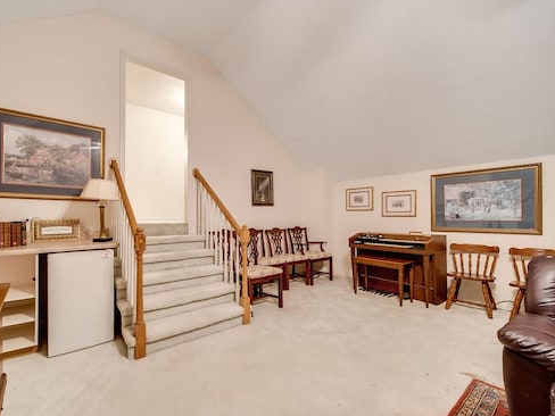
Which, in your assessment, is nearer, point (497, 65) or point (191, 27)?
point (497, 65)

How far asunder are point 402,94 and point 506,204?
188 cm

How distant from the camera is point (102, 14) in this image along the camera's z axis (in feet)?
10.6

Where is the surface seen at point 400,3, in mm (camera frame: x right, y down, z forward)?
(1156, -1962, 2874)

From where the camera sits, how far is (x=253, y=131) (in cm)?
493

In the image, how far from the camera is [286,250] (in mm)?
5130

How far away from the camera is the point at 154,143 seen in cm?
501

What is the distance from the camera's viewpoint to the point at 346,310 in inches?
135

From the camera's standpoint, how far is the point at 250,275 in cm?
336

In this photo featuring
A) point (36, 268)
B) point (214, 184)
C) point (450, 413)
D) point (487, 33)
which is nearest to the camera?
point (450, 413)

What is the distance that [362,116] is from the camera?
162 inches

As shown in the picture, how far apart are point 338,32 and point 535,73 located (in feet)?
6.29

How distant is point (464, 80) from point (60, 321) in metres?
4.56

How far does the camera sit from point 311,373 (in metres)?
2.07

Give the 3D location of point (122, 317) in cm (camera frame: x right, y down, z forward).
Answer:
(-144, 101, 236)

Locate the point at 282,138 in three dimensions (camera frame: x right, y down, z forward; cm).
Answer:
(5, -129, 523)

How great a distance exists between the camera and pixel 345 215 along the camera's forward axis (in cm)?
535

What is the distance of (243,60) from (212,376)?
4116mm

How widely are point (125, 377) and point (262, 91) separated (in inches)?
165

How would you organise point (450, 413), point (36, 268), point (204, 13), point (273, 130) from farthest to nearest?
point (273, 130), point (204, 13), point (36, 268), point (450, 413)

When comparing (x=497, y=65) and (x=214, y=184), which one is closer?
(x=497, y=65)

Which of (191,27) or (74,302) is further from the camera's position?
(191,27)

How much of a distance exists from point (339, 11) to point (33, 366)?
14.4ft
